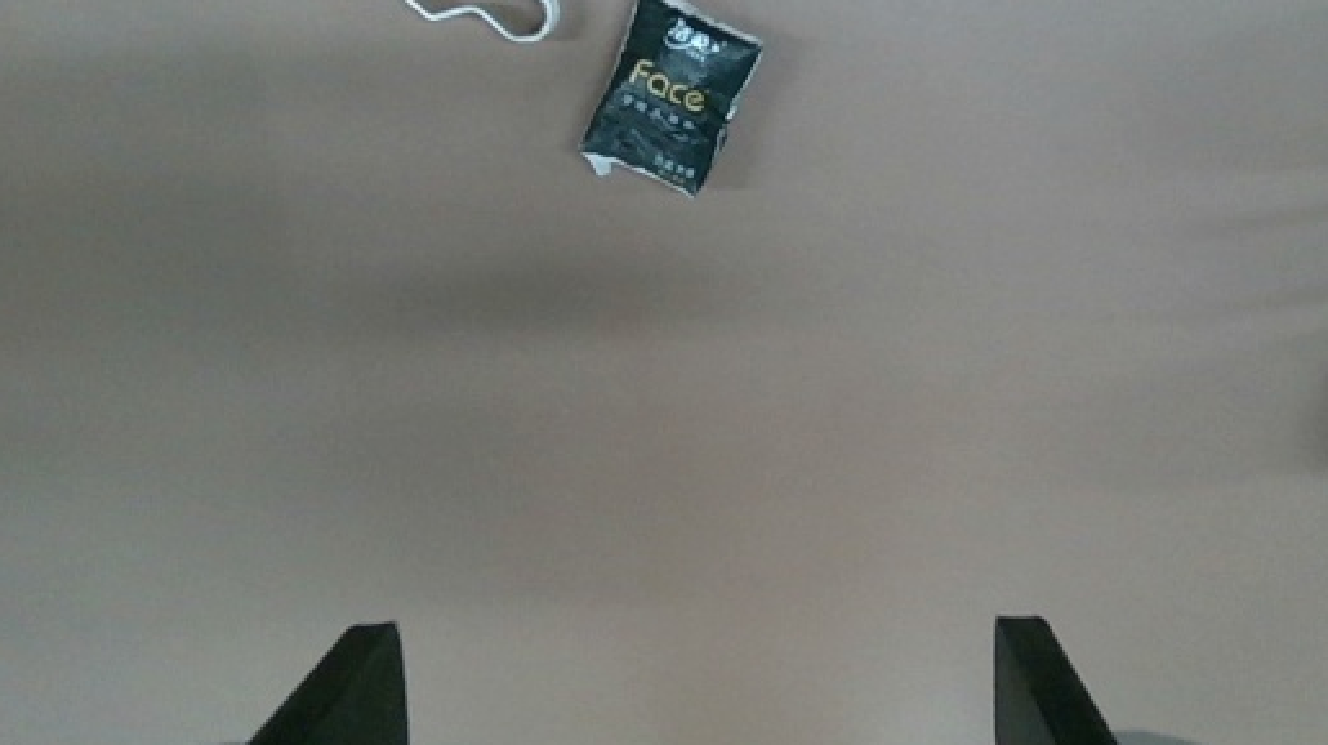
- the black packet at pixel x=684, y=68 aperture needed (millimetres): 52
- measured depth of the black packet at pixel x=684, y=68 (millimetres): 402
